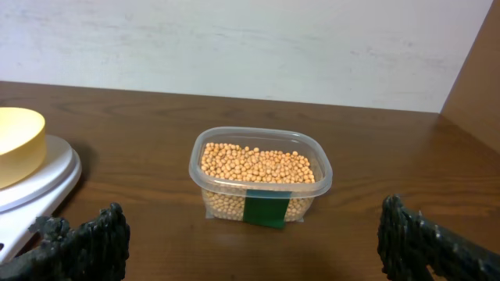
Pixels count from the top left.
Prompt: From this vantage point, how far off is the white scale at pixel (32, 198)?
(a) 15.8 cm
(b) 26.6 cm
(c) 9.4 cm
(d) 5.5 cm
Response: b

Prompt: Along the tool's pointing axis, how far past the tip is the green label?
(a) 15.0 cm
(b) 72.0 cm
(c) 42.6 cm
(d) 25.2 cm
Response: a

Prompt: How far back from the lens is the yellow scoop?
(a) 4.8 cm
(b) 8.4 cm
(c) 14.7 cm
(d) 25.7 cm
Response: d

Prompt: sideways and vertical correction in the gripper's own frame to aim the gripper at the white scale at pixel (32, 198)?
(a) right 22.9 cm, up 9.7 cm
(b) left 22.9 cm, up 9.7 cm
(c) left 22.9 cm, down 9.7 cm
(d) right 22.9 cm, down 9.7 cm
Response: c

